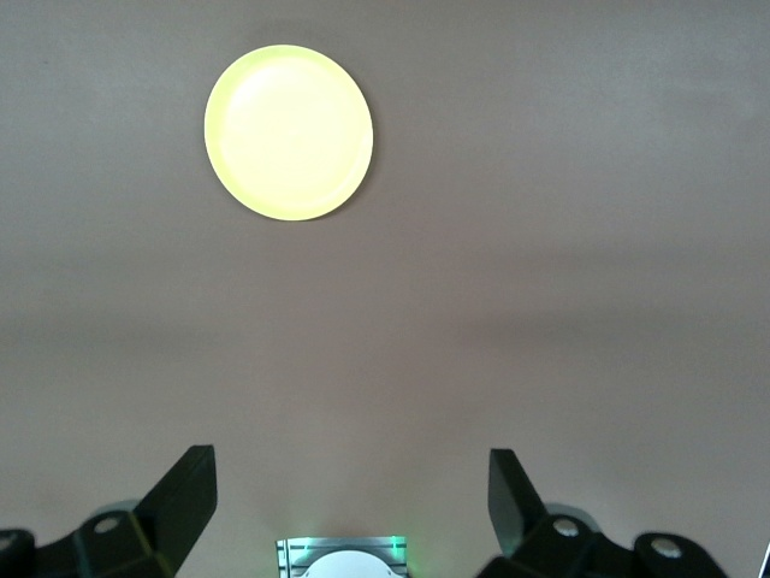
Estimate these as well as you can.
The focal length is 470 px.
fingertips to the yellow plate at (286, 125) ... left 9.9 cm / up 20.2 cm / forward 38.4 cm
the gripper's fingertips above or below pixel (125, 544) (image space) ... above
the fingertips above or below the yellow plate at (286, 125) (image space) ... below
